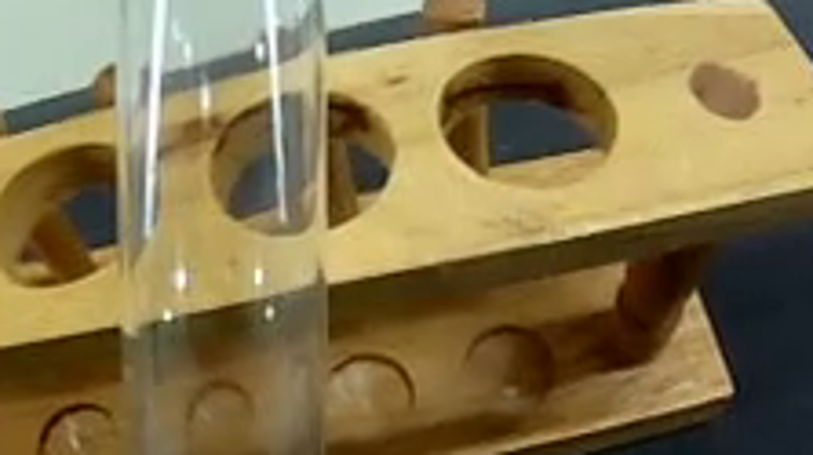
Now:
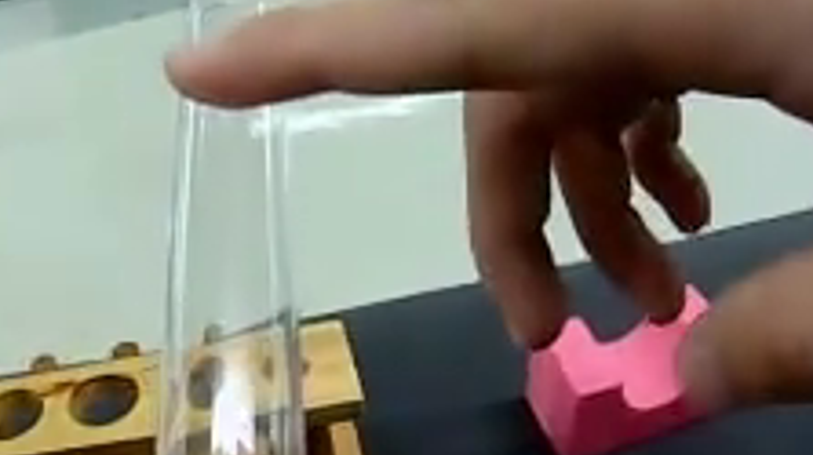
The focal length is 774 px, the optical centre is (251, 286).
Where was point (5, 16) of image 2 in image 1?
out of view
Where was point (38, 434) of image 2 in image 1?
[146, 265]
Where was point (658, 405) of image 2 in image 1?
out of view
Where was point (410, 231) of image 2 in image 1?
out of view
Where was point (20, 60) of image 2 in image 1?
out of view
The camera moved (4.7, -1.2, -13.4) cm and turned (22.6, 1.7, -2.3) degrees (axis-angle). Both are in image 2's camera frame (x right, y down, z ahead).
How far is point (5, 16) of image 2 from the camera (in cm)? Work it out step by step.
Match in image 1: out of view, so can't triangulate
Depth by eye ≈ 440.5 cm
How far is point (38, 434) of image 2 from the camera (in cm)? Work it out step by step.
Match in image 1: (146, 265)
Lens distortion: too large to triangulate
Depth by eye ≈ 21.6 cm
